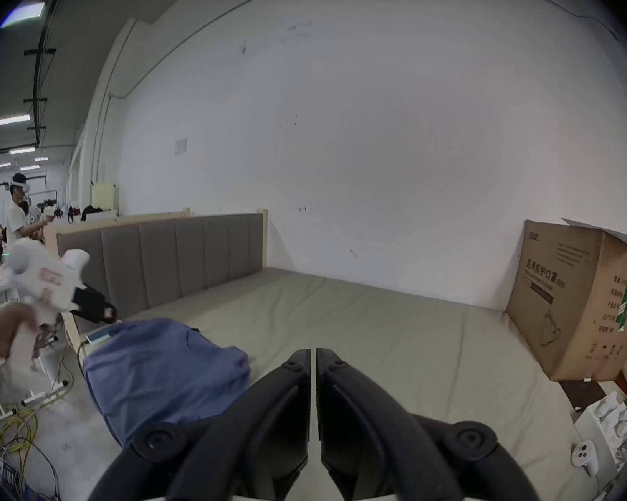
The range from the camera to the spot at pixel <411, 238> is 104.4 centimetres.
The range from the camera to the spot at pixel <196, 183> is 167.8 centimetres.
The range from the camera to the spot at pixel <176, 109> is 171.5 centimetres.
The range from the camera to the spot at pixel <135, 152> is 227.8 centimetres.
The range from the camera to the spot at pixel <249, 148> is 138.6 centimetres.
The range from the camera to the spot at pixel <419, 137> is 93.5 centimetres.
